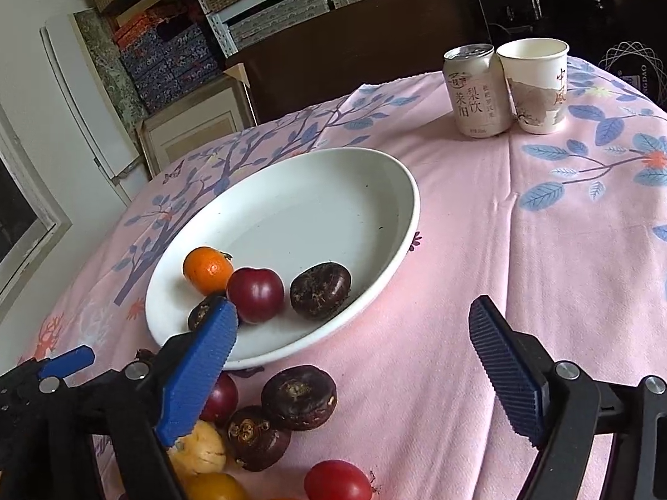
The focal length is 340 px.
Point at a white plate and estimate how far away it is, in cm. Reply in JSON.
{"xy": [329, 186], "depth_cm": 34.9}
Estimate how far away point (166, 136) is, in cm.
131.3
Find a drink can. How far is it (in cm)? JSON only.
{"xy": [475, 90], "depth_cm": 30.3}
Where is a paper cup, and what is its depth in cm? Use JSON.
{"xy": [536, 86], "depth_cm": 26.6}
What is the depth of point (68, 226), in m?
1.030
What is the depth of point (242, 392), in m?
0.199
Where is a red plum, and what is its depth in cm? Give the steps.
Location: (255, 295)
Opposite edges: (242, 267), (272, 318)
Apparent size = √((272 - 242)² + (318 - 267)²) = 59 px
Physical size ≈ 4.0 cm
Depth = focal length · physical size / apparent size = 340 · 4.0 / 59 = 23.1 cm
